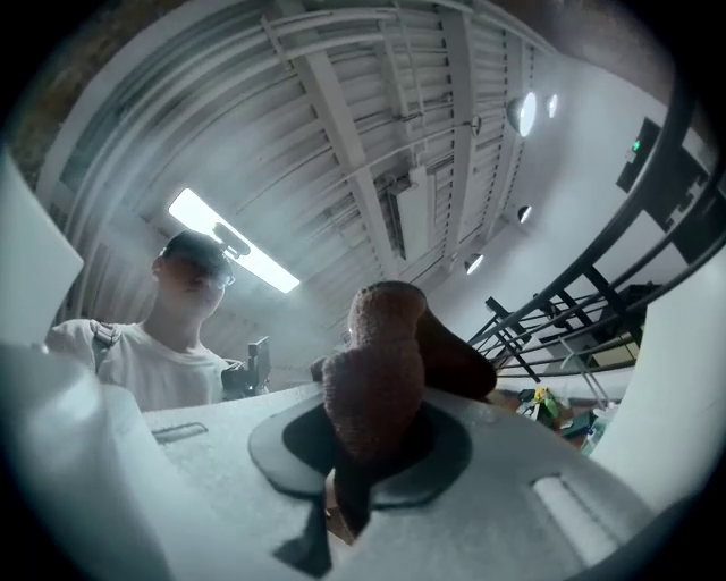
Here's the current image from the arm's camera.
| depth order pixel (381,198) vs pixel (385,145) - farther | Pixel (381,198) |
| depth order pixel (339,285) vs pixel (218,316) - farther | Pixel (339,285) |
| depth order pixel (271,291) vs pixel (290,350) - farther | Pixel (290,350) |
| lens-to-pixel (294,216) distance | 5.5 feet |
